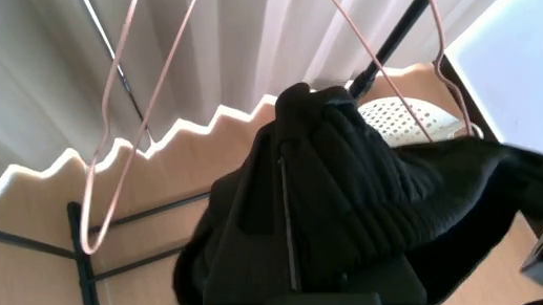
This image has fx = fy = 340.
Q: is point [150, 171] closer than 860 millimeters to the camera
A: no
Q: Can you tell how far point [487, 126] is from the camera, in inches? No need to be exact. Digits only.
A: 62
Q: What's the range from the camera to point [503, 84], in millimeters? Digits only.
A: 1446
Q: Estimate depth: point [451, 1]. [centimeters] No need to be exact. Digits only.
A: 123
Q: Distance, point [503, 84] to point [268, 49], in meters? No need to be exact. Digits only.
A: 1.04
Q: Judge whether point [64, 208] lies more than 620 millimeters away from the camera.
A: yes
